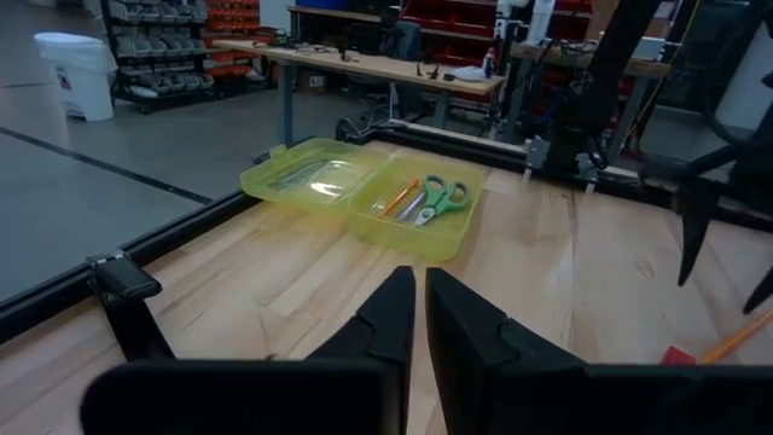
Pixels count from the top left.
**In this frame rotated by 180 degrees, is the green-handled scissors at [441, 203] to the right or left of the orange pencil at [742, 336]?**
right

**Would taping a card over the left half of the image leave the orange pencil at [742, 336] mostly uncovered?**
yes

